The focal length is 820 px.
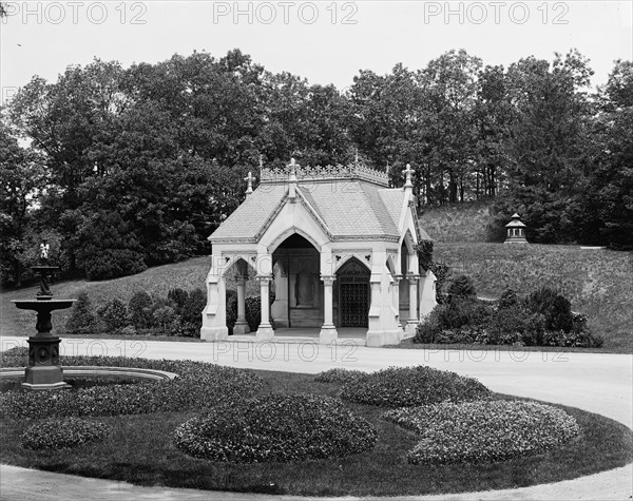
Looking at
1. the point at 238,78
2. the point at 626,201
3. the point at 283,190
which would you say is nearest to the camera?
the point at 283,190

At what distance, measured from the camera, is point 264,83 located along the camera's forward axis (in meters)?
71.6

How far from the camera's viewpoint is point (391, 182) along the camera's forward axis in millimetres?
65062

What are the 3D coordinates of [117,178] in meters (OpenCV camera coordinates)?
(-13.73, -4.95, 56.94)

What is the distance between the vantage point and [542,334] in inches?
1163

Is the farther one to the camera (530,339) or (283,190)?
(283,190)

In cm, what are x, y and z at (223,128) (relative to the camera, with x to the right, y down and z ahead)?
(-764, -1002, 6750)

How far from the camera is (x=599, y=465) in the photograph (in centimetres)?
1162

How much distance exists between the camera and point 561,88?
55625 millimetres

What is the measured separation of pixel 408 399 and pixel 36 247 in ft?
153

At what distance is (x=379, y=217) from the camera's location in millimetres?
33156

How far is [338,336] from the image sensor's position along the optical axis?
32656 mm

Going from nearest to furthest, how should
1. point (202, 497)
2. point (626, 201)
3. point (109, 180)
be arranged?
point (202, 497) < point (626, 201) < point (109, 180)

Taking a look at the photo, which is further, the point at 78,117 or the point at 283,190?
the point at 78,117

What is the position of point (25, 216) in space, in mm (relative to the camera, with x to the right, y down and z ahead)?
(-22132, -2571, 62781)

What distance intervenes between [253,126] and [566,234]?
89.8 ft

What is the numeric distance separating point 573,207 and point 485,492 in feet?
142

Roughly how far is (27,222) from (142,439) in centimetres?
5288

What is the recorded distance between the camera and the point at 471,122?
217ft

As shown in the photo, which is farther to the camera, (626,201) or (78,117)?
(78,117)

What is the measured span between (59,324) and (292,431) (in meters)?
33.5

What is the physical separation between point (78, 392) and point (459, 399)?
25.2 feet

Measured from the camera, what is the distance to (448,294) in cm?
3744
